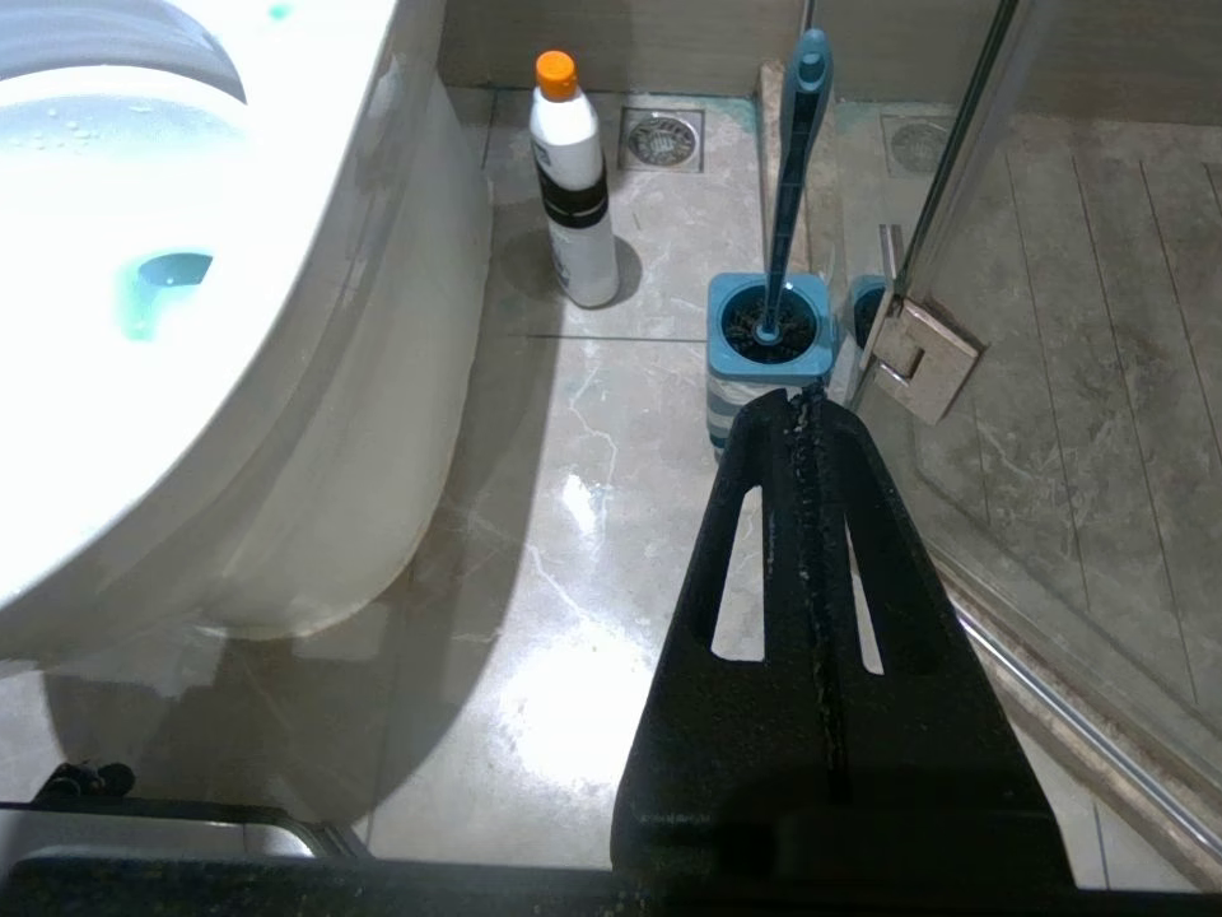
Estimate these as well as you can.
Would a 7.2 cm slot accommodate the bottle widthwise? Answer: yep
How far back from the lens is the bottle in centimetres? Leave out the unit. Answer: 66.0
